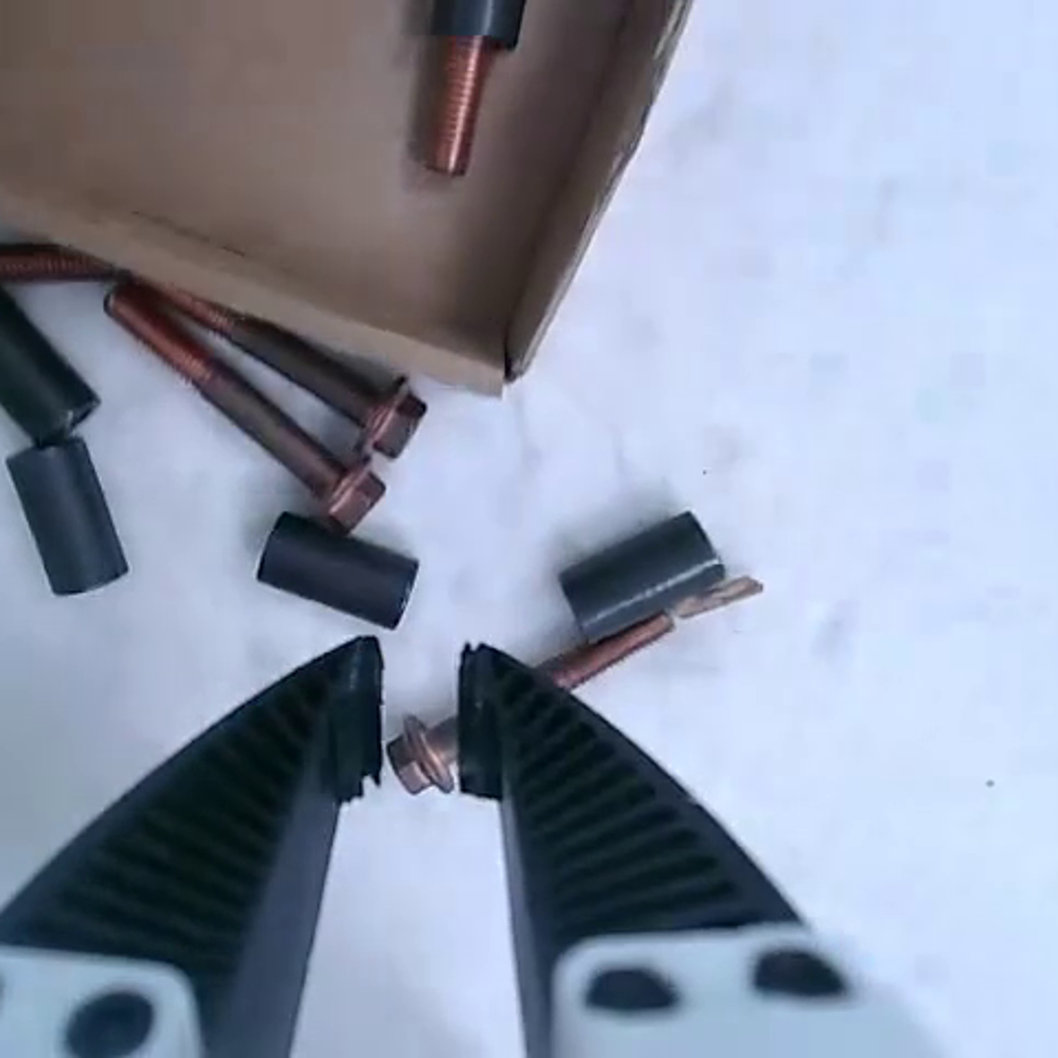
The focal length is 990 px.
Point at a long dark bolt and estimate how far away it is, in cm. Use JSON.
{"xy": [349, 490], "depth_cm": 21.5}
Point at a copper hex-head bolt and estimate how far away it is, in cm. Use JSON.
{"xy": [389, 413], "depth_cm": 21.3}
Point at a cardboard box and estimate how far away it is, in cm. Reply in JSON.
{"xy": [212, 144], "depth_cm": 20.7}
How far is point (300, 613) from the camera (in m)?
0.237
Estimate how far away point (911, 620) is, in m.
0.234
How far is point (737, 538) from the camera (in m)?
0.230
